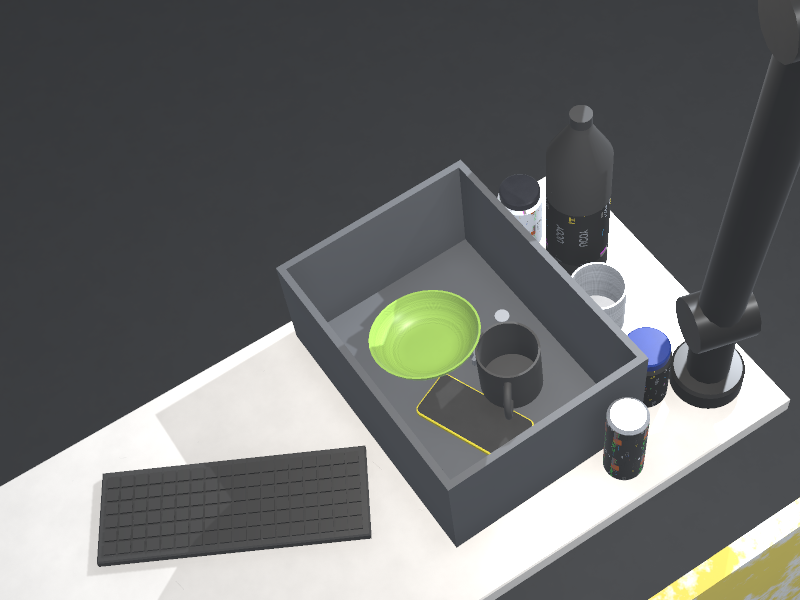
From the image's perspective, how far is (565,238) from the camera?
177.7 centimetres

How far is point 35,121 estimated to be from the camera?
131.00 inches

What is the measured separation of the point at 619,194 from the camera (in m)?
3.02

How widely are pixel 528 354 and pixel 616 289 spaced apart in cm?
16.0

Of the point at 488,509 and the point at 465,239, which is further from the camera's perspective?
the point at 465,239

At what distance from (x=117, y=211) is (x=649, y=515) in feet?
4.79

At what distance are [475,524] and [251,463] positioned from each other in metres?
0.32

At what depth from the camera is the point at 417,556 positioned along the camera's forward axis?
164.8cm

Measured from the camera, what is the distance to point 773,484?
2582mm

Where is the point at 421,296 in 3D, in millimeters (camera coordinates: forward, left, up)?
(1762, -29, 5)

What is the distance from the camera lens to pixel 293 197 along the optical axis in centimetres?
310.7

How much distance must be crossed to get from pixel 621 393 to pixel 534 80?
1766 millimetres

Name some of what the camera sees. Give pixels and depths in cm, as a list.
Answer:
- keyboard [234, 506]: 169.2 cm
- mug [509, 358]: 177.2 cm

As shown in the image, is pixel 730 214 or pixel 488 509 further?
pixel 488 509

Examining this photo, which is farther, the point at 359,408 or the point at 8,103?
the point at 8,103

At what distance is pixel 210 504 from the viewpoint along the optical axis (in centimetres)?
170.0

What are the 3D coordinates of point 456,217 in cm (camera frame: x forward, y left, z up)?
(185.9, -8.1, 11.9)

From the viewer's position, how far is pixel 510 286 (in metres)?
1.85
